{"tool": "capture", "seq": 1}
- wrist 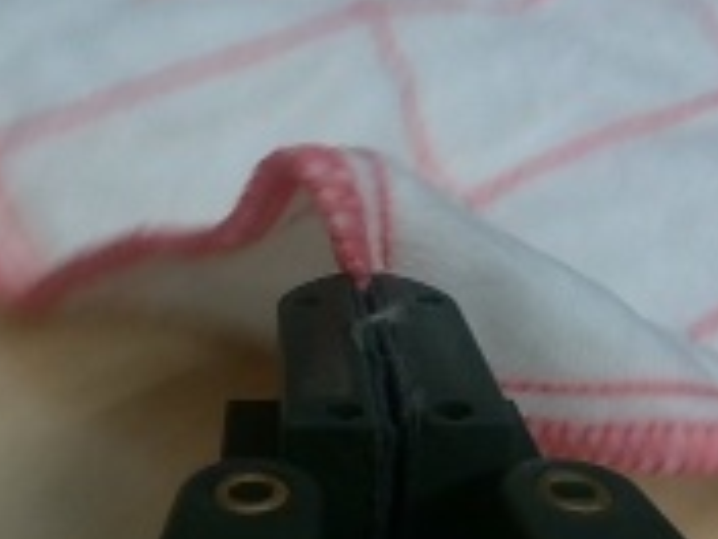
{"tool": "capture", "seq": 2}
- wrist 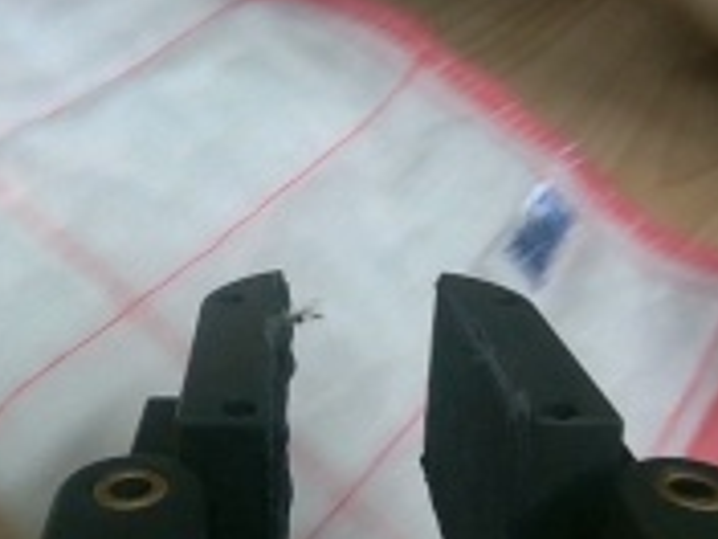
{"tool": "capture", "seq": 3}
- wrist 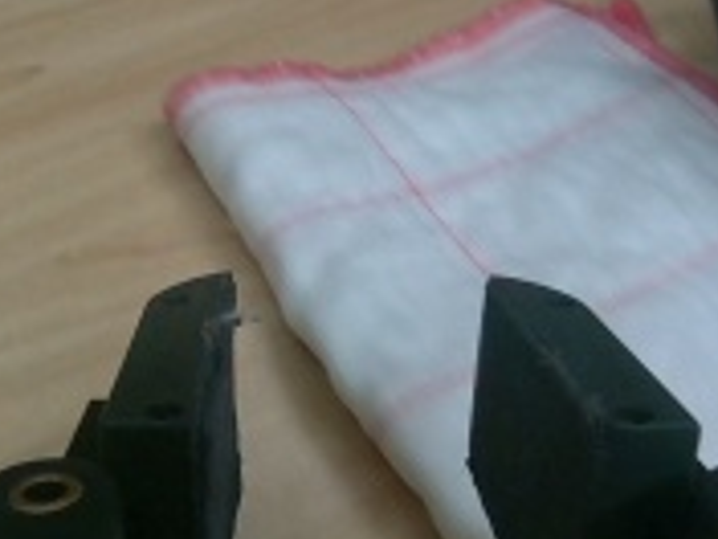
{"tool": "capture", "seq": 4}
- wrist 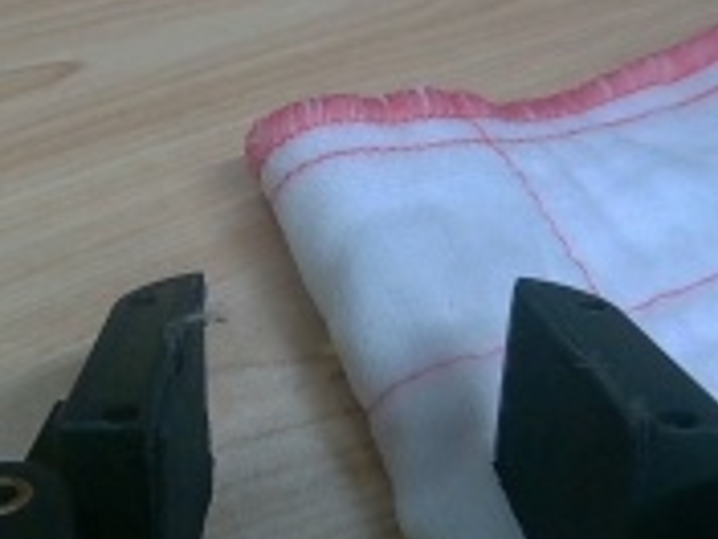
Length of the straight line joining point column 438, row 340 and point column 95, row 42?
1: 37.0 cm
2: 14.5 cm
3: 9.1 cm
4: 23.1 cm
3: 9.1 cm
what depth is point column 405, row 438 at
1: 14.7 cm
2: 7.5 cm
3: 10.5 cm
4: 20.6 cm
3: 10.5 cm
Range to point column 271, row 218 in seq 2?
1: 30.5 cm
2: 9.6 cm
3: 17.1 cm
3: 17.1 cm
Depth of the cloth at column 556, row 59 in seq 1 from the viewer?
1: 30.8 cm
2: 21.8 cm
2: 21.8 cm
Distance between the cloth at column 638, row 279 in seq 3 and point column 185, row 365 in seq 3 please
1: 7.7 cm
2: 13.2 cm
2: 13.2 cm
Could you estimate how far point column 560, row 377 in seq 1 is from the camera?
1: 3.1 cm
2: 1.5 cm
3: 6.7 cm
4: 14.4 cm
4: 14.4 cm
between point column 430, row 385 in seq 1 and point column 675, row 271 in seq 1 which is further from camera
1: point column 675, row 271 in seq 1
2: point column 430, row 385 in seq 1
1: point column 675, row 271 in seq 1
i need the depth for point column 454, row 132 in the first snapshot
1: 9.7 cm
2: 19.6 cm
2: 19.6 cm
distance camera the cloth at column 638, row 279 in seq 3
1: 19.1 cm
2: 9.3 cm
1: 19.1 cm
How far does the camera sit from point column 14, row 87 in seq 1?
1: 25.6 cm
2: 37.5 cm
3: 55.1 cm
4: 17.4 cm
4: 17.4 cm
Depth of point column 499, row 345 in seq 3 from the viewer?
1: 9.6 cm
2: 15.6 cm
1: 9.6 cm
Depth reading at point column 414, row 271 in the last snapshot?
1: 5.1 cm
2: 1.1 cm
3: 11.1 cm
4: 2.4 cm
3: 11.1 cm
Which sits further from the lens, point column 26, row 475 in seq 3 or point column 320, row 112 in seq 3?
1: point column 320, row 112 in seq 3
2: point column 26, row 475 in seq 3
1: point column 320, row 112 in seq 3
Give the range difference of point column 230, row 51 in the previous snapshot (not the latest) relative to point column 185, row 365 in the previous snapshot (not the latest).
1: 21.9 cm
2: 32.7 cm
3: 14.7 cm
3: 14.7 cm
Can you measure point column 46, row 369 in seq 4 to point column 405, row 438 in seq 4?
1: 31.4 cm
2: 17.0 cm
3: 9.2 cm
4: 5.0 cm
4: 5.0 cm
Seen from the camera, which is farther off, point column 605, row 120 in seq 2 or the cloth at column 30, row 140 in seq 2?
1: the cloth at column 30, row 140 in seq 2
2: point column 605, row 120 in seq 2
2: point column 605, row 120 in seq 2
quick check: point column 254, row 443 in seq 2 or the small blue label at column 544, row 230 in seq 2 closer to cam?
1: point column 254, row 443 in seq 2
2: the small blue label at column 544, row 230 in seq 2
1: point column 254, row 443 in seq 2
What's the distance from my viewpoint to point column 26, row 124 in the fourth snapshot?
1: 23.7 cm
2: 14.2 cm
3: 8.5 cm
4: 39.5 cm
2: 14.2 cm
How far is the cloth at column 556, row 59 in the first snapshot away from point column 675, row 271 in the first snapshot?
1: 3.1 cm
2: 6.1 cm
2: 6.1 cm
